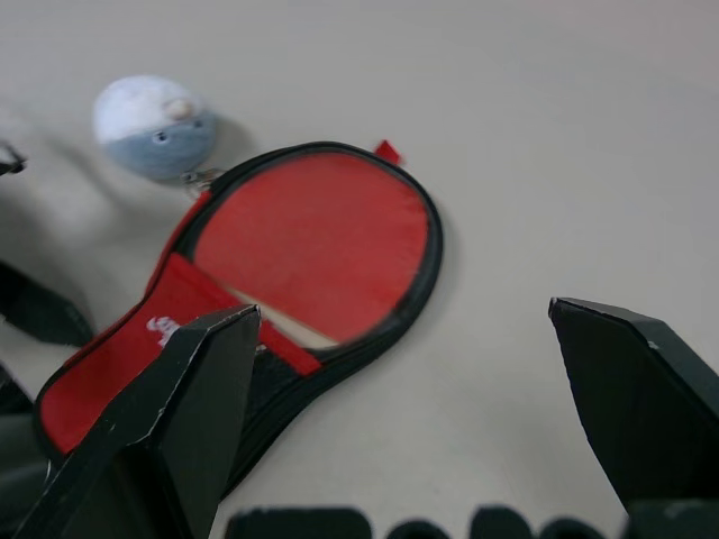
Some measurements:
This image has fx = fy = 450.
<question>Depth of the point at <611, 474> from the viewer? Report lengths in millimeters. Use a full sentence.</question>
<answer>Measured from the camera, the point at <611, 474> is 78 millimeters away.</answer>
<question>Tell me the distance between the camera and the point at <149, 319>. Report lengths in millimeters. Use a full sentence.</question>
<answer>The z-distance from the camera to the point at <149, 319> is 270 millimeters.</answer>
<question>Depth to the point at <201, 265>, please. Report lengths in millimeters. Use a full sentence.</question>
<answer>The depth of the point at <201, 265> is 292 millimeters.</answer>
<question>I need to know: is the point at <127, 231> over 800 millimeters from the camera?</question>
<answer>No</answer>
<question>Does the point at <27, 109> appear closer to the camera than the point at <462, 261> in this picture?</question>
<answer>No</answer>
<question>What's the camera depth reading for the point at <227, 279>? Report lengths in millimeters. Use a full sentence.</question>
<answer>In this image, the depth of the point at <227, 279> is roughly 288 millimeters.</answer>
